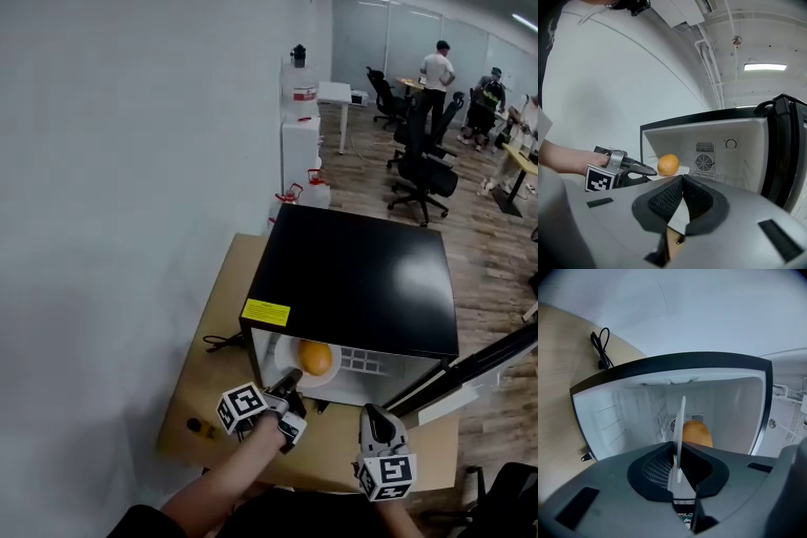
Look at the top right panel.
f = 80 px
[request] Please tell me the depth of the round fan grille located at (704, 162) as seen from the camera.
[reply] The camera is 35.0 cm from the round fan grille located at (704, 162).
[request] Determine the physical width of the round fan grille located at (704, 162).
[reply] Maybe 8.1 cm.
